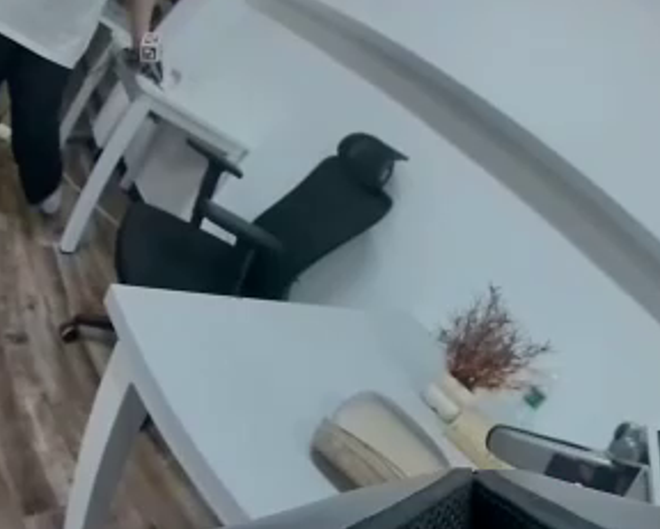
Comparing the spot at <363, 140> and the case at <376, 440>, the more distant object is the spot at <363, 140>.
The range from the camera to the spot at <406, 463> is 14.5 inches.
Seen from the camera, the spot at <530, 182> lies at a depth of 41.5 inches.
